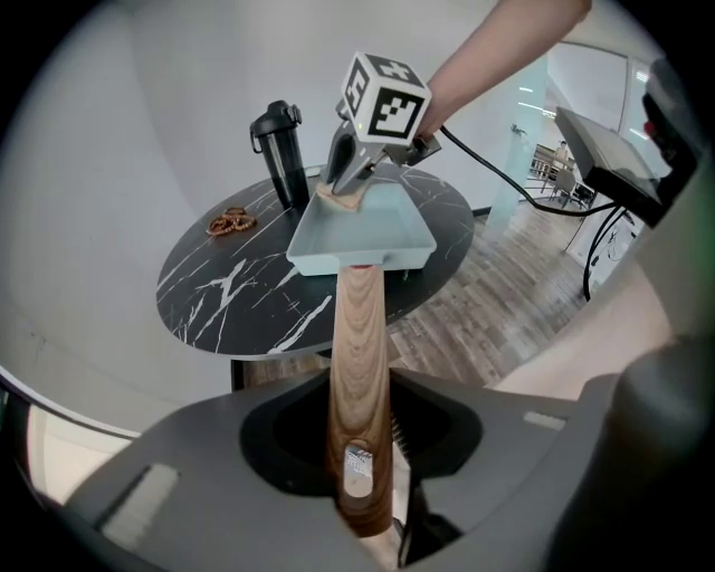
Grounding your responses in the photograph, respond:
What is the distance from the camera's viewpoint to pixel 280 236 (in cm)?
27.6

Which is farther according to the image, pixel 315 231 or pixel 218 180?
pixel 218 180

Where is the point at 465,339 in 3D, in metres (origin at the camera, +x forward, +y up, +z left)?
(0.765, -0.280, -0.565)

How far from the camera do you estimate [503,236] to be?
1251 millimetres

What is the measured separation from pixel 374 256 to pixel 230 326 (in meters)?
0.181

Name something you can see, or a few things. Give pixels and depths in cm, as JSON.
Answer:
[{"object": "scrubber", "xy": [341, 198], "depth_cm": 26.3}, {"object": "table", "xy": [223, 285], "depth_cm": 21.2}, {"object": "black bottle", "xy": [279, 152], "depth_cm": 26.3}]

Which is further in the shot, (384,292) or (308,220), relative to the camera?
(308,220)

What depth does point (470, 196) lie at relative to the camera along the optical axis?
1.269m

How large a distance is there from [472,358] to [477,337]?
12.1cm

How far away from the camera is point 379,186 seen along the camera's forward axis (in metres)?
0.284

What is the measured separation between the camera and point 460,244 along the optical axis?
22.3 centimetres

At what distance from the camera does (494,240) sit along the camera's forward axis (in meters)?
1.216

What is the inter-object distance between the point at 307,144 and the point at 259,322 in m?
0.982

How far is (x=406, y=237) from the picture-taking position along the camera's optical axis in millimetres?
233

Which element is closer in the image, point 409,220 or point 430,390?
point 430,390

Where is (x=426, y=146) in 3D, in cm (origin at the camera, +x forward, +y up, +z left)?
(19.7, 20.5, -10.3)

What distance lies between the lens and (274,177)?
300 mm

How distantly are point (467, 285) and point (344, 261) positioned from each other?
1.082 metres
